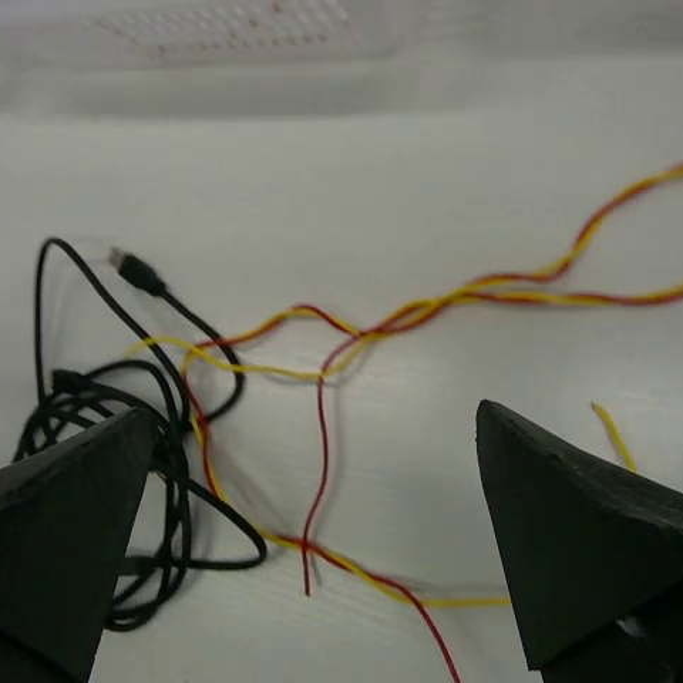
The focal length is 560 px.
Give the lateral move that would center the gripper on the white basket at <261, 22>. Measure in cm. 3.5 left
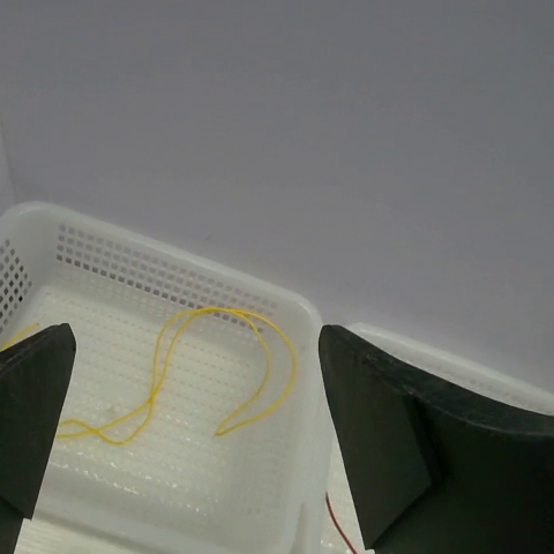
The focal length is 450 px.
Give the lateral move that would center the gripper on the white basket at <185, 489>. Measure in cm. 2.2 left
